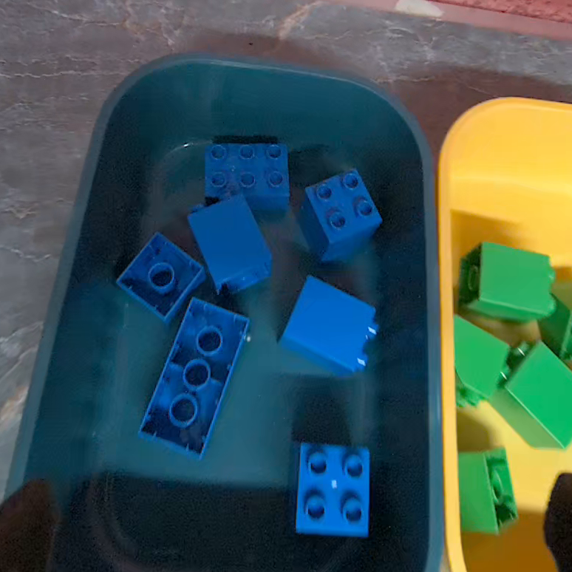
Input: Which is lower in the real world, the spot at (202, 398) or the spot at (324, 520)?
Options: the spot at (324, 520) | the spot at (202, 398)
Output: the spot at (202, 398)
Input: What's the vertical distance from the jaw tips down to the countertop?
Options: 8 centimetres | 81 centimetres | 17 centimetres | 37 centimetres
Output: 17 centimetres
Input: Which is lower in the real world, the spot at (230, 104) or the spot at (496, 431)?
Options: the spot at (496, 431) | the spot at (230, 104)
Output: the spot at (496, 431)
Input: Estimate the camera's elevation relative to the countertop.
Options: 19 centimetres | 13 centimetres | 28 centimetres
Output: 28 centimetres
